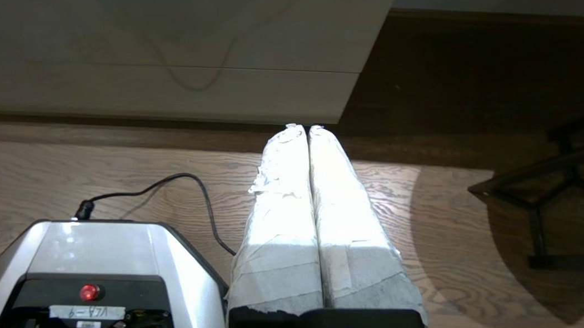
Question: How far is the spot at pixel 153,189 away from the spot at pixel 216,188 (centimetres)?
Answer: 16.3cm

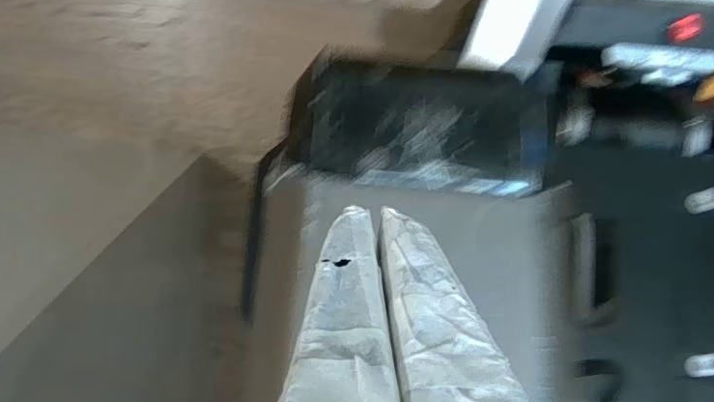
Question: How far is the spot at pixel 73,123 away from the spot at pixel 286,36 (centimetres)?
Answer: 38.4cm

